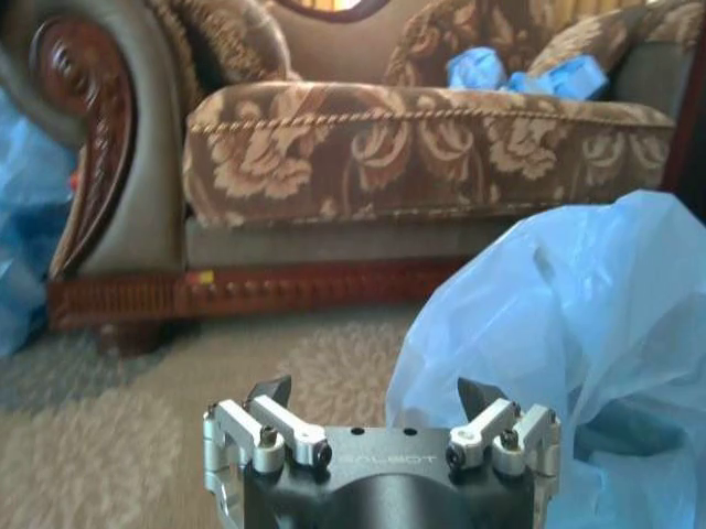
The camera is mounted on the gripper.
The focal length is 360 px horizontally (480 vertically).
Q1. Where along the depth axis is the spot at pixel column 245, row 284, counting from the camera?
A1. About 83.0 cm.

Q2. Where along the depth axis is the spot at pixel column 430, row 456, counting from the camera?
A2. About 12.4 cm.

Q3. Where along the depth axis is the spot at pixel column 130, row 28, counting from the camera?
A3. About 66.7 cm.

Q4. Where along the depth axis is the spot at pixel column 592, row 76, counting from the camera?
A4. About 106.6 cm.

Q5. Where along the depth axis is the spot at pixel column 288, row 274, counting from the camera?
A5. About 85.3 cm.

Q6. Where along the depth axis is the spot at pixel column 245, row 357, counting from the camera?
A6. About 84.8 cm.

